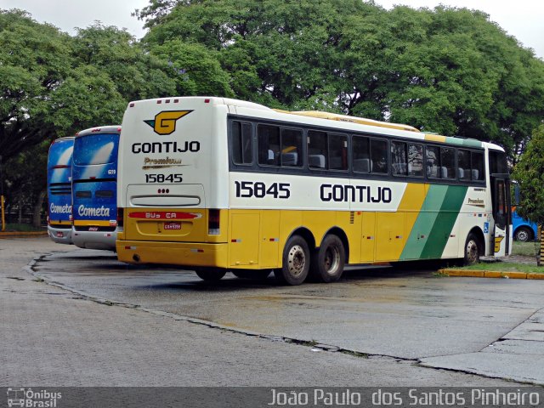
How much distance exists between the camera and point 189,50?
42.2 metres

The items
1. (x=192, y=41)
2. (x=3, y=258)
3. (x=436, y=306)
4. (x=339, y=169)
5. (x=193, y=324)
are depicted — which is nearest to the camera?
(x=193, y=324)

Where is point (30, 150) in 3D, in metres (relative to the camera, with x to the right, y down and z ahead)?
(-13.52, -2.97, 48.25)

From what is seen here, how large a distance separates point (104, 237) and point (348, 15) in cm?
2990

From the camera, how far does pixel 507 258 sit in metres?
25.9

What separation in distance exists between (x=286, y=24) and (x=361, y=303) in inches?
1378

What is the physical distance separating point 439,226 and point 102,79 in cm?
1987

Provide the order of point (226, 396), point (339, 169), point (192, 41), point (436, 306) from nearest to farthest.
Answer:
point (226, 396) < point (436, 306) < point (339, 169) < point (192, 41)

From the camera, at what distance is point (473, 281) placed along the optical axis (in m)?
18.0

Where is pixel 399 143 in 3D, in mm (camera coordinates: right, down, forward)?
(2879, -1377, 19547)

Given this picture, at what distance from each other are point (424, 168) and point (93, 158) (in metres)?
8.17

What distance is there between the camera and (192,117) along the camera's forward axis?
1516 cm

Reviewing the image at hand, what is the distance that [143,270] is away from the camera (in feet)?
68.1

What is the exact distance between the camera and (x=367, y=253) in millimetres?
18531

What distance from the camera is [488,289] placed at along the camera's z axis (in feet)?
52.9

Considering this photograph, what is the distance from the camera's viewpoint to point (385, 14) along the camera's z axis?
47.4 metres

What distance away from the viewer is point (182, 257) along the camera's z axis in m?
15.0

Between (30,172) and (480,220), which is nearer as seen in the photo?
(480,220)

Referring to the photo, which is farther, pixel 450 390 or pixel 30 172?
pixel 30 172

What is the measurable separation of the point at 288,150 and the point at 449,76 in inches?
1157

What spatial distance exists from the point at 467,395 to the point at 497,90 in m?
41.8

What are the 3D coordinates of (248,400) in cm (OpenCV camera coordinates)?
(-17, 145, 638)
